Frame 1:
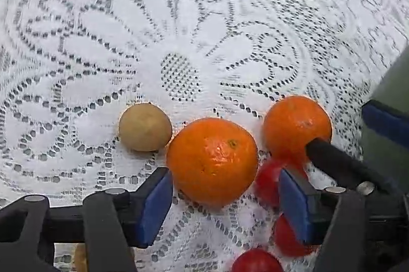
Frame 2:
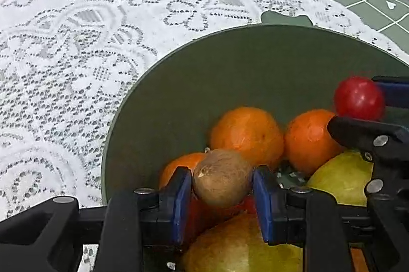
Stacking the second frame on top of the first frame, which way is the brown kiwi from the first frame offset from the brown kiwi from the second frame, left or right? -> Left.
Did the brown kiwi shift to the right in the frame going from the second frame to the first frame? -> No.
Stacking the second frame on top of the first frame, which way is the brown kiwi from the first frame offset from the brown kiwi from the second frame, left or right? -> Left.
